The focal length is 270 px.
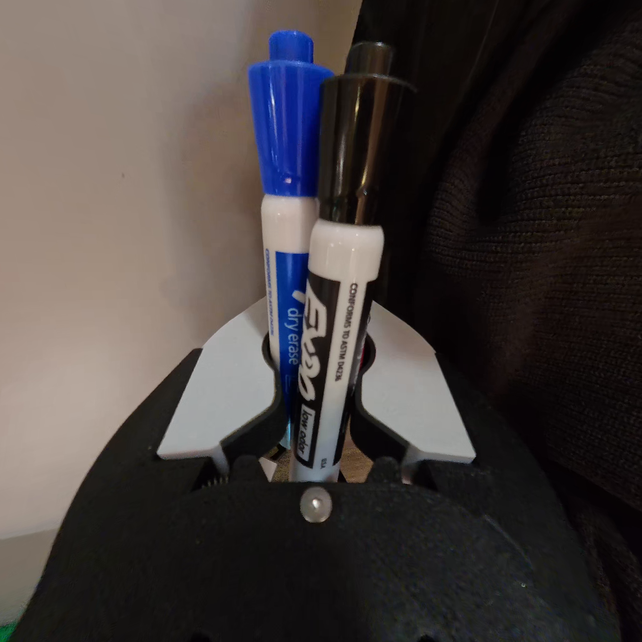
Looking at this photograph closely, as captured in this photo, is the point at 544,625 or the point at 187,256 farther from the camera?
the point at 187,256

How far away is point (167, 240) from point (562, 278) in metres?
0.23

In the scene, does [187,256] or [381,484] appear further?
[187,256]

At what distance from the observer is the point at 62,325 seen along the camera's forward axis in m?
0.13

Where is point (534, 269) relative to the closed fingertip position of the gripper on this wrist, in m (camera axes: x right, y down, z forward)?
(0.140, -0.025, 0.031)

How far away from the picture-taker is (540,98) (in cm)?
17.2

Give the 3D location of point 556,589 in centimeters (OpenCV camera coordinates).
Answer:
(3.8, 4.3, 4.3)

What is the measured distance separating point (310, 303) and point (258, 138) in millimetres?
39

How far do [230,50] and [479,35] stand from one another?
0.17 metres

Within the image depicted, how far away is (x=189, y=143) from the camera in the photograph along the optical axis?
4.80 inches

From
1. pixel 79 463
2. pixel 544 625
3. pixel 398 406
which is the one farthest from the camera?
pixel 79 463

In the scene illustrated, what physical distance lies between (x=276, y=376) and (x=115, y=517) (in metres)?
0.04

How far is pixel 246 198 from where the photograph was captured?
139 mm

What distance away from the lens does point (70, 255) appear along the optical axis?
120mm

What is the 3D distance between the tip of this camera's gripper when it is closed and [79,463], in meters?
0.17

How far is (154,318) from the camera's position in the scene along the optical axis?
14.4 cm

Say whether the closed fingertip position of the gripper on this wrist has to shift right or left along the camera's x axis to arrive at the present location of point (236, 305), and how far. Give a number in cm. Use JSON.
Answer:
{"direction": "left", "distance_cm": 4.8}

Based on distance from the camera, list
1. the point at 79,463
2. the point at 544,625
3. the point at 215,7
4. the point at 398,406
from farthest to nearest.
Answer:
1. the point at 79,463
2. the point at 215,7
3. the point at 398,406
4. the point at 544,625

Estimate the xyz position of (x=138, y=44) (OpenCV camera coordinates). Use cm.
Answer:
(-7.1, -10.7, 10.4)

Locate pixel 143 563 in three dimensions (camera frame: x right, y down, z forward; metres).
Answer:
(-0.028, 0.038, 0.043)

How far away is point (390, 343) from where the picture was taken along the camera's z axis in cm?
9.7

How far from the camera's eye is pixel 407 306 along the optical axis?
25.3cm

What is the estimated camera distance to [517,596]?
4.0 centimetres

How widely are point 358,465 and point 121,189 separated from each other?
0.919 feet

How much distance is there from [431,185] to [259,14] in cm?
15.9

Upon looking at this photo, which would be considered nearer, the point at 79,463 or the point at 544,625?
the point at 544,625

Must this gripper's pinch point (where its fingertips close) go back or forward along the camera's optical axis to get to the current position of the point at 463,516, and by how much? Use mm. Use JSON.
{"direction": "back", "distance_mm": 96}
